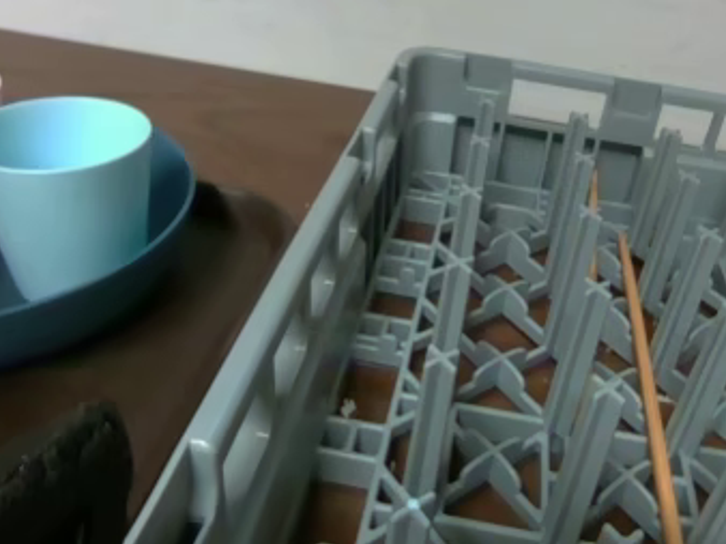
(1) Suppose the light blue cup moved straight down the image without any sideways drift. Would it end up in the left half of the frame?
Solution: yes
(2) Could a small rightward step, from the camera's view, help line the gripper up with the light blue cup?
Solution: no
